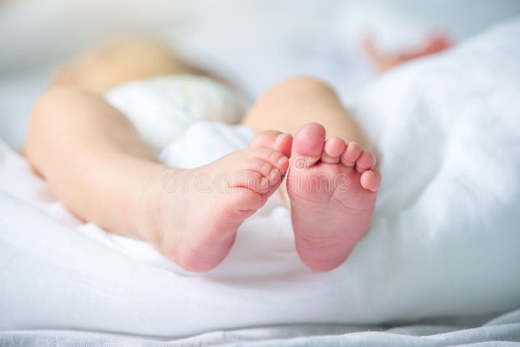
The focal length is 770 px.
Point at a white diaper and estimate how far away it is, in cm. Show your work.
Position in the image: (174, 105)
Edge pixels: (110, 104), (244, 102)
Span in the image = sqrt((244 - 110)^2 + (104 - 102)^2) = 134 px
Physical span: about 11.0 cm
Depth = focal length * physical span / span in the image = 770 * 11.0 / 134 = 63.2 cm
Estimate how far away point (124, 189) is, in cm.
47.9
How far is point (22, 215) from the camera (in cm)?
49.4
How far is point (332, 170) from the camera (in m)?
0.42
